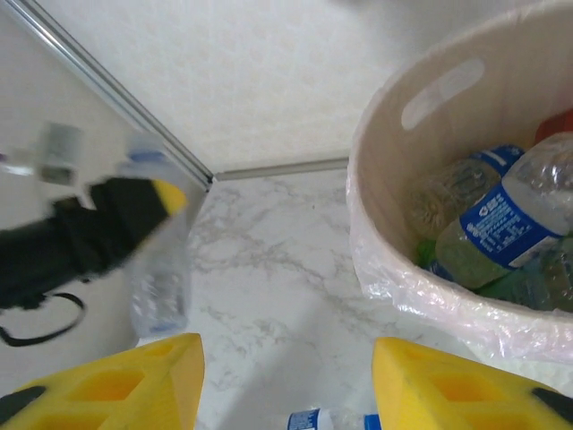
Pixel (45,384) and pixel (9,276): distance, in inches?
8.7 inches
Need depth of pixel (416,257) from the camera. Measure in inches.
14.2 inches
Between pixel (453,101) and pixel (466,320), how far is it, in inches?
9.1 inches
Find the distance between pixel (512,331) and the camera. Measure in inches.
6.9 inches
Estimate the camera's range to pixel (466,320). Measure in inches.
7.5 inches
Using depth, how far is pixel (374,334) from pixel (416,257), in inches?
7.5 inches
